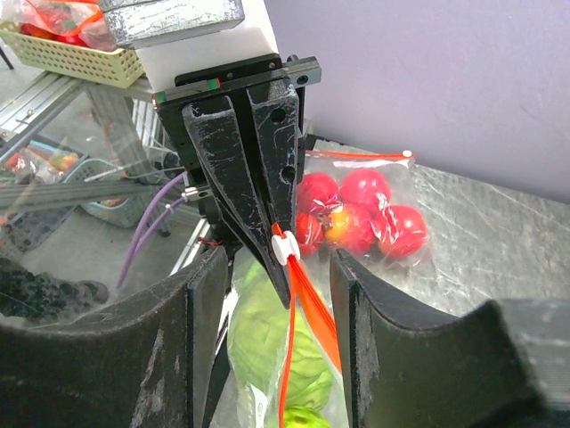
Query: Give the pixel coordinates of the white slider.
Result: (286, 246)
